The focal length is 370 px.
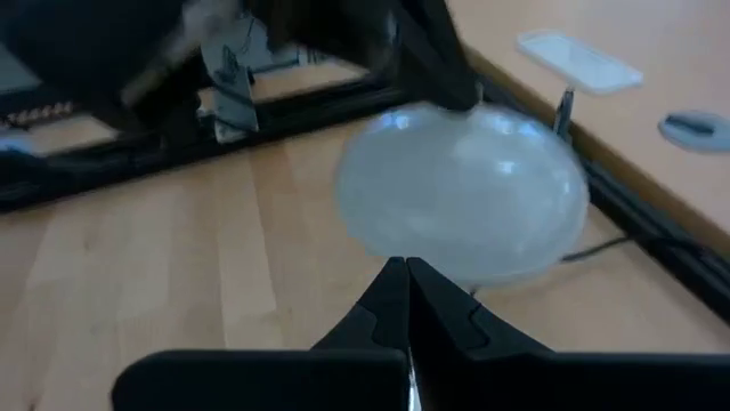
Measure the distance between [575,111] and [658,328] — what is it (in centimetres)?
28.9

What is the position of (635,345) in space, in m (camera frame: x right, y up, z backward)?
(0.184, -0.095, -0.254)

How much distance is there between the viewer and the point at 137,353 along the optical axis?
28.3 centimetres

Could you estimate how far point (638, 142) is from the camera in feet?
1.334

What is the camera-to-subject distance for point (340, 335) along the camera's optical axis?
6.2cm

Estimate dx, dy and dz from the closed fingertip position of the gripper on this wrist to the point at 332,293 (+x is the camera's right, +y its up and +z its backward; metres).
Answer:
(-0.040, -0.053, -0.197)

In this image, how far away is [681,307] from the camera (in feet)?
0.886

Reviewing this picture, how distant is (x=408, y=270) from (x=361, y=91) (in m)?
0.447

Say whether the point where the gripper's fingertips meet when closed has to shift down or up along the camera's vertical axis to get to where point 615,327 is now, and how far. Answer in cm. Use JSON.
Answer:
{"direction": "down", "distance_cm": 6.8}

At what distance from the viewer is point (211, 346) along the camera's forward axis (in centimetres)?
28.2

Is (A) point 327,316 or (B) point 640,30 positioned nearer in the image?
(A) point 327,316

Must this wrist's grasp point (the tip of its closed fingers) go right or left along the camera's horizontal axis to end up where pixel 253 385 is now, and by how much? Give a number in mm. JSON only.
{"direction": "left", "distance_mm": 22}

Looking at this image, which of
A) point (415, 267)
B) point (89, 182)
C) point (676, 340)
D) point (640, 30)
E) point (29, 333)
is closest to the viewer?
point (415, 267)

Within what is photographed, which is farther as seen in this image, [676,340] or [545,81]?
[545,81]

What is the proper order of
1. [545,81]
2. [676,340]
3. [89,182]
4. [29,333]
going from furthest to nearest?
[545,81]
[89,182]
[29,333]
[676,340]

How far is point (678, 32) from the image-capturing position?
0.594 m

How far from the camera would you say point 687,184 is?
0.355 meters

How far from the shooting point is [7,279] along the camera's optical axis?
1.140 ft

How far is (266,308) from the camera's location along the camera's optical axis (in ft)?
0.987

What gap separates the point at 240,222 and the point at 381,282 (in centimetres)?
31.6

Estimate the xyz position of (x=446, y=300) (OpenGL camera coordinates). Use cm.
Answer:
(1.6, -1.9, -7.7)

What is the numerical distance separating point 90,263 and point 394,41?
36.8cm

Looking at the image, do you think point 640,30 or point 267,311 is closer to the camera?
point 267,311

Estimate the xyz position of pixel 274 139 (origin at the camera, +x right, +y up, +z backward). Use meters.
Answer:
(-0.117, 0.084, -0.464)

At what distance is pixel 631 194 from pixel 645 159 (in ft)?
0.264

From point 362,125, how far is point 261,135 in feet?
0.413

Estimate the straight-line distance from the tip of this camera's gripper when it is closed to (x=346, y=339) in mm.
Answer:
51
